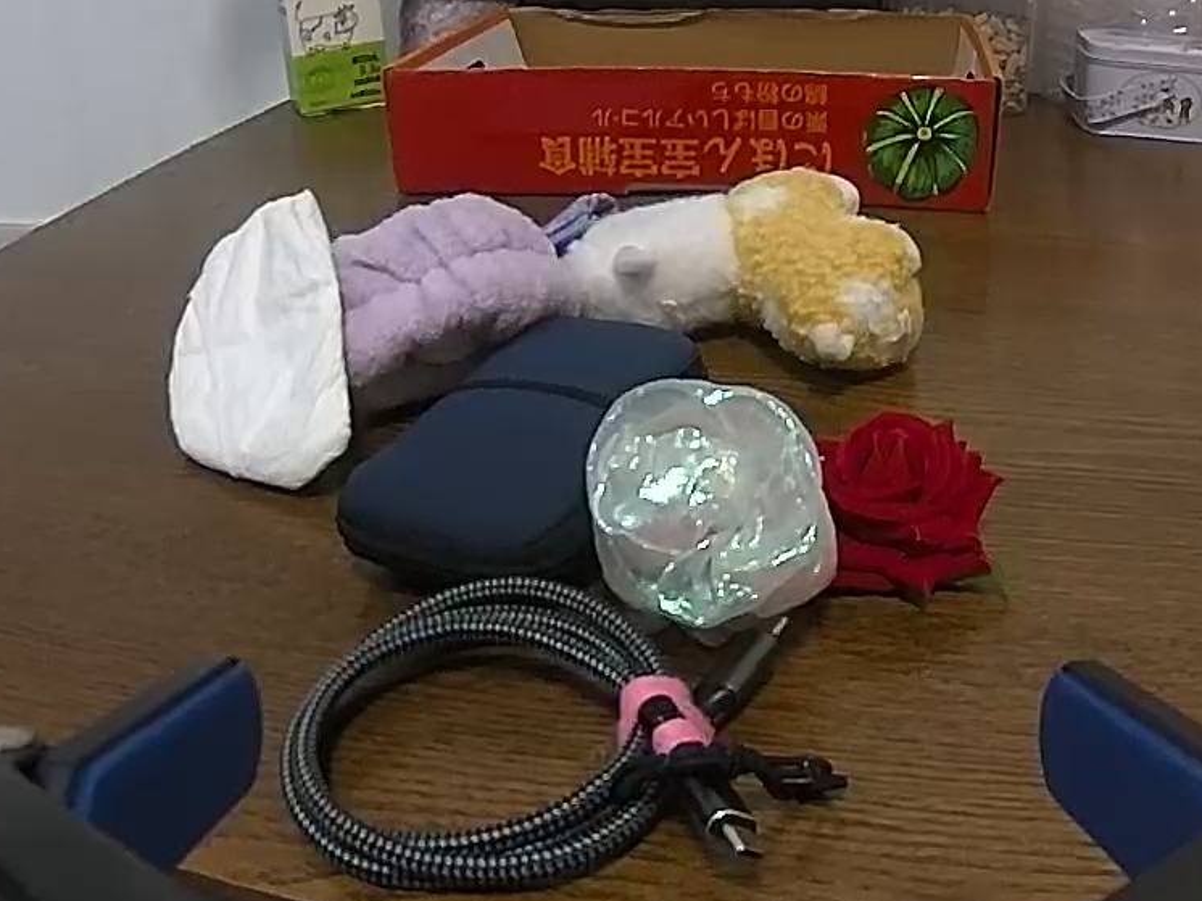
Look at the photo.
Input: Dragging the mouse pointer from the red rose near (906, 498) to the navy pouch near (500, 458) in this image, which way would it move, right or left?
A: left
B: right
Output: A
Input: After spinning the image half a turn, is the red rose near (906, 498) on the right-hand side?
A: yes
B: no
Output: B
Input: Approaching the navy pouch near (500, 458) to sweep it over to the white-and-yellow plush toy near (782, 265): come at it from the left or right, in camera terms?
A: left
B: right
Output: A
